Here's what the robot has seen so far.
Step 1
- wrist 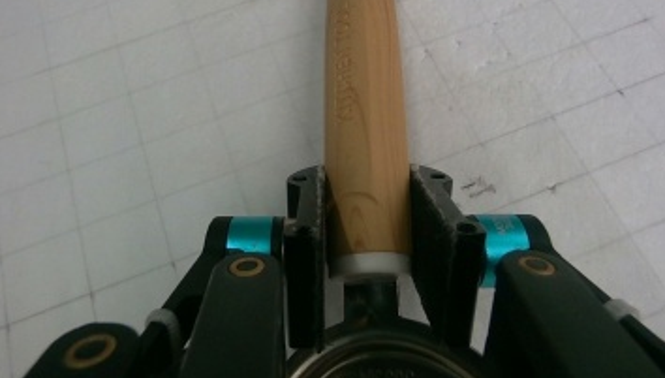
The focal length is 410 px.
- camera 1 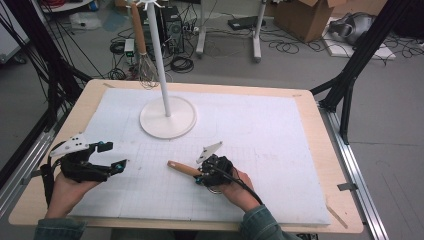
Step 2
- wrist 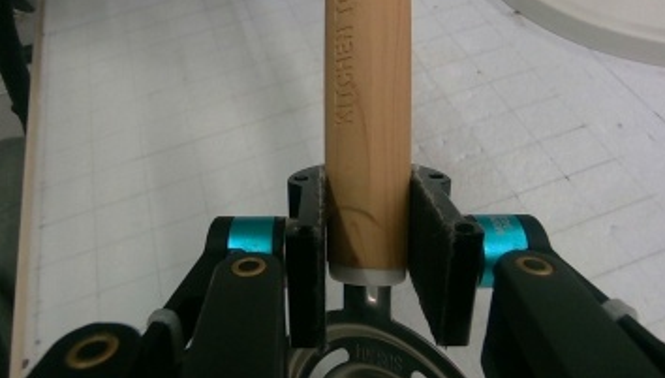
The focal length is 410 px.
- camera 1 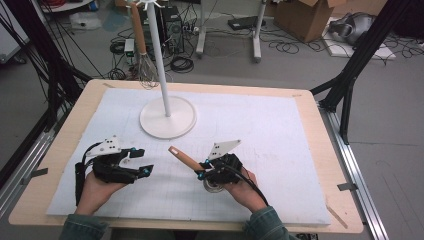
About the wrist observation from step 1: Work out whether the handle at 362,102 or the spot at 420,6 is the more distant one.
the spot at 420,6
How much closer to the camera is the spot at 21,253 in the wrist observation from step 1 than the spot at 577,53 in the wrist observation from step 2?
8.9 cm
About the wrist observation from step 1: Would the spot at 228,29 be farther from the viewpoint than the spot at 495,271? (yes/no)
yes
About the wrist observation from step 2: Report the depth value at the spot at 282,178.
approx. 17.6 cm
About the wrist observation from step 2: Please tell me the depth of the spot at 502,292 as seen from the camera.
approx. 6.6 cm
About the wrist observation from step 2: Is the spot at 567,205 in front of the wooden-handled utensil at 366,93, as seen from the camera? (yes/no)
no
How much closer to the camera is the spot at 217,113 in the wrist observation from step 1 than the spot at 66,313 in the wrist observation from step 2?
2.3 cm
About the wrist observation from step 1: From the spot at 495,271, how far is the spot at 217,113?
approx. 9.4 cm
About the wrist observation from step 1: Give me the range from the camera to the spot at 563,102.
approx. 12.6 cm
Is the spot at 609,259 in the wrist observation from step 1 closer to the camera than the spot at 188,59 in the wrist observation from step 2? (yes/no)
yes
